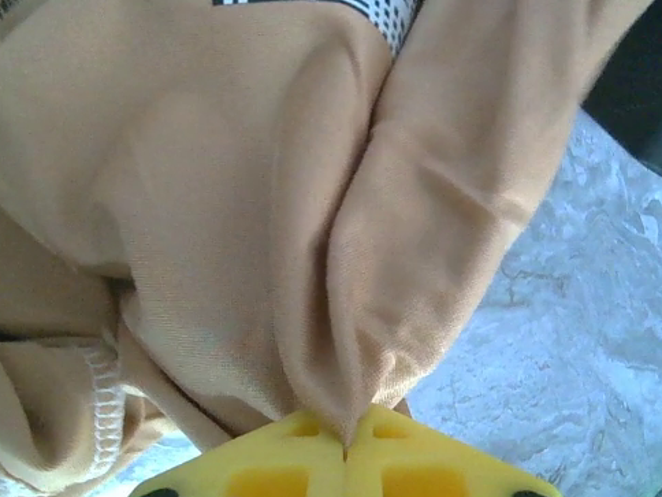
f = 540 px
**depth from camera for the spot at (547, 39)**
0.101 metres

**Can you tell how far the spot at (289, 299) is from the camera?**
0.085 metres

**What's the camera's distance to the spot at (74, 241)?**
0.108 metres

**Measure the spot at (289, 299) to the spot at (566, 375), straight line.**
0.285 metres

**Tell me the distance from the viewpoint to the spot at (209, 292).**
0.096 metres

**How far back from the lens is the spot at (437, 3)?**
0.110 metres

**Where along the depth axis is the spot at (241, 70), counting from the camera?**
0.102 metres

**Could you estimate how far the spot at (566, 375) is from the camera?**
0.319 metres

